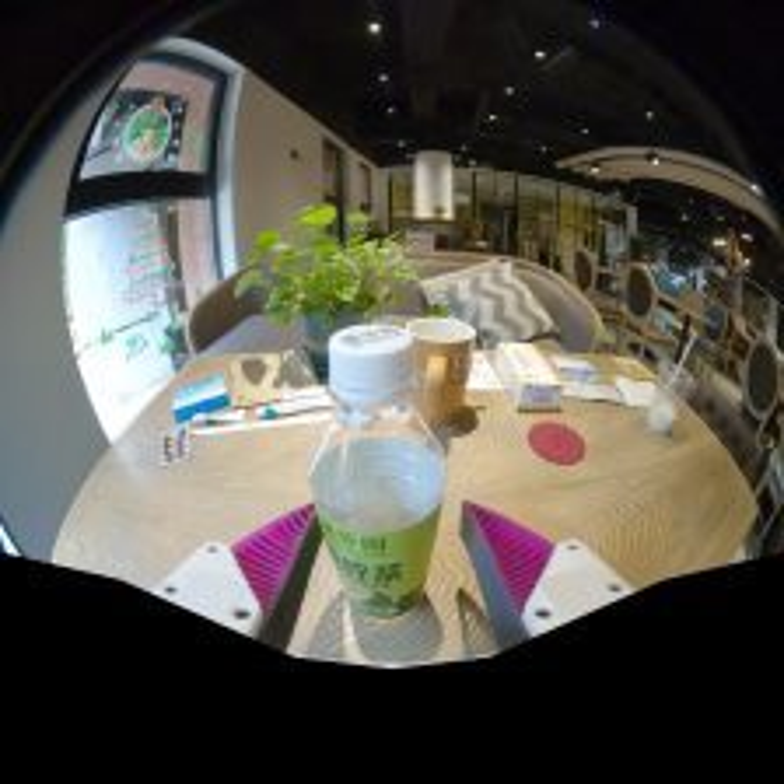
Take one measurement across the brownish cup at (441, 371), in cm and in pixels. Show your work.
Physical span ≈ 13.9 cm
Endpoints: (441, 320), (441, 421)
Span in the image = 421 - 320 = 101 px
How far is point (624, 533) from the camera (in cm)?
22.9
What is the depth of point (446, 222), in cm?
430.3
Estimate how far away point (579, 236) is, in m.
5.066
